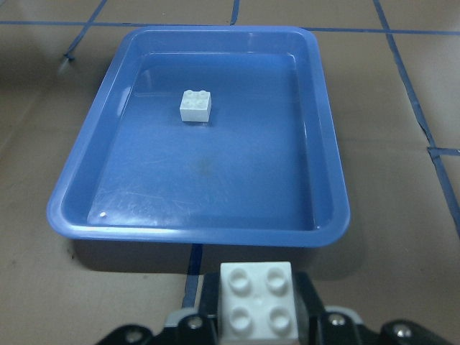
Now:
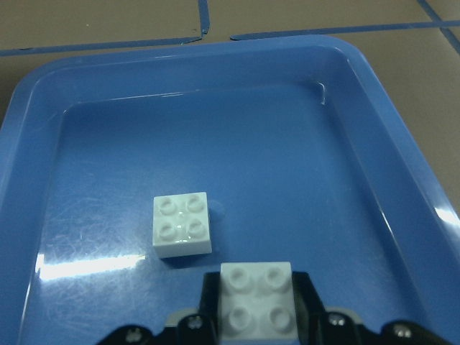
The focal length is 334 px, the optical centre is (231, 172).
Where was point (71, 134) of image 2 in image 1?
[147, 66]
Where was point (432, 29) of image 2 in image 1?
[380, 34]
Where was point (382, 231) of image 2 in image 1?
[299, 124]
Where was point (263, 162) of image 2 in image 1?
[246, 89]
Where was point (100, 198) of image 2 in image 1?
[157, 94]
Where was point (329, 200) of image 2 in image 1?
[276, 108]
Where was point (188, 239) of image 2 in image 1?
[197, 108]
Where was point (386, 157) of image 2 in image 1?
[309, 88]
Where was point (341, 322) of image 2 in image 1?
on the gripper
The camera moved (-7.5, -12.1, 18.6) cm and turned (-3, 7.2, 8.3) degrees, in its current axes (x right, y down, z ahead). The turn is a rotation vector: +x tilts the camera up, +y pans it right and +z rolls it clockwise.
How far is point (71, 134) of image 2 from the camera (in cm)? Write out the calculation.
Match in image 1: (147, 66)
Lens distortion: small
Corrected for the turn = (147, 66) rotated by (3, -7.2, -8.3) degrees = (82, 59)
Disparity in y = 59 - 134 = -75 px
Pixels from centre = 59 - 172 = -113 px
Depth = (focal length · move down - pixels from centre · move ahead) / disparity = (334 · (-12.1) - (-113) · 18.6) / (-75) = (-4041.4 - (-2101.8)) / (-75) = -1939.6 / (-75) = 25.9 cm
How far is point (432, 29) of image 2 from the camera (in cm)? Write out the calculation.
Match in image 1: (380, 34)
Lens distortion: small
Corrected for the turn = (380, 34) rotated by (3, -7.2, -8.3) degrees = (313, 3)
Disparity in x = 313 - 432 = -119 px
Pixels from centre = 313 - 231 = 82 px
Depth = (focal length · move right - pixels from centre · move ahead) / disparity = (334 · (-7.5) - 82 · 18.6) / (-119) = (-2505 - 1525.2) / (-119) = -4030.2 / (-119) = 33.9 cm
